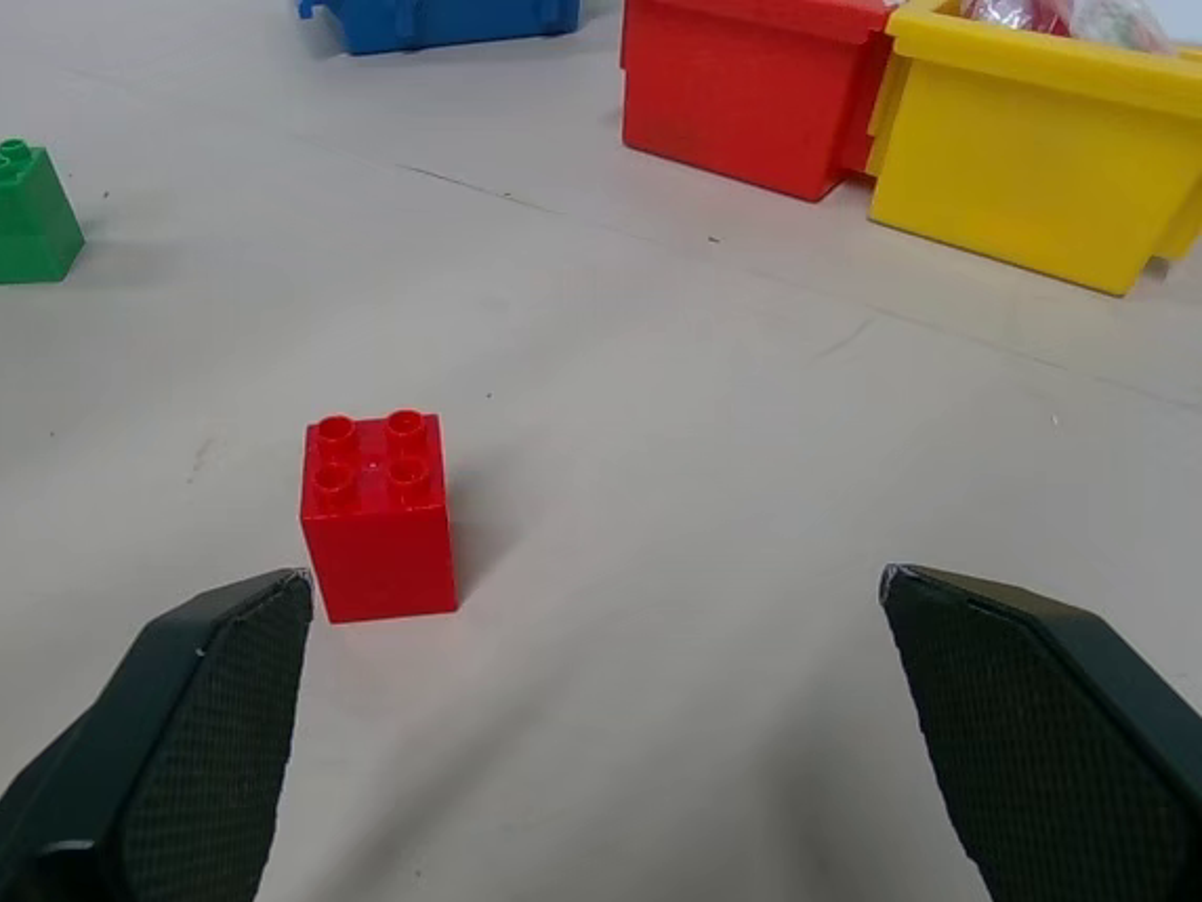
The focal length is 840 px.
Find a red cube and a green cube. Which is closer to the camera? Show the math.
Red cube: pixel (377, 518), depth ≈ 16.5 cm
Green cube: pixel (3, 209), depth ≈ 27.2 cm
Comparison: 16.5 < 27.2
Closer: red cube
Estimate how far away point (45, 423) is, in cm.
23.3
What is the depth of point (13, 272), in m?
0.29
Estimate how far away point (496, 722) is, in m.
0.16
